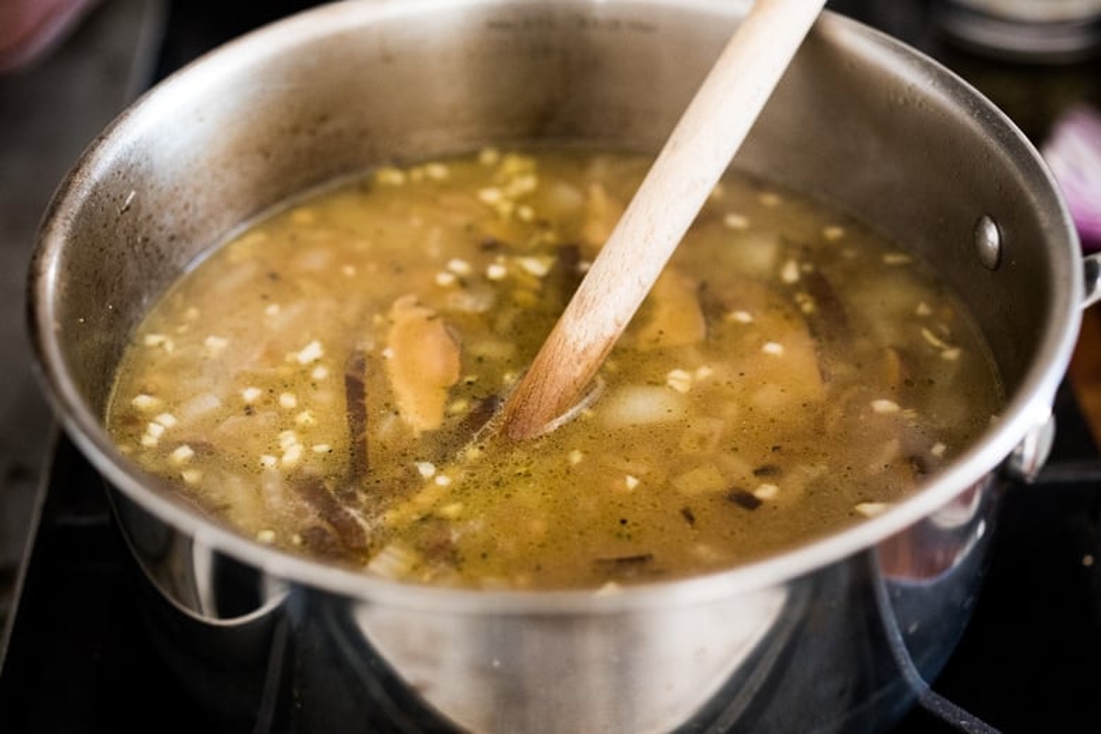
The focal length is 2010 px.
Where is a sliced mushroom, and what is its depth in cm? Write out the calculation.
Position in the image: (421, 363)
Edge pixels: (412, 295), (428, 429)
Span in the image = sqrt((428 - 412)^2 + (429 - 295)^2) = 135 px
Physical span: about 3.4 cm
Distance = focal length * physical span / span in the image = 2010 * 3.4 / 135 = 50.6 cm
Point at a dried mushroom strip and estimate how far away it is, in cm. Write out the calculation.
Position in the image: (356, 421)
Edge pixels: (353, 491), (356, 349)
Span in the image = sqrt((356 - 353)^2 + (491 - 349)^2) = 142 px
Physical span: about 3.5 cm
Distance = focal length * physical span / span in the image = 2010 * 3.5 / 142 = 49.5 cm
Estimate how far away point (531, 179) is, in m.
0.58
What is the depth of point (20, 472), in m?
0.57
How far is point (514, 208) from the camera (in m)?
0.56
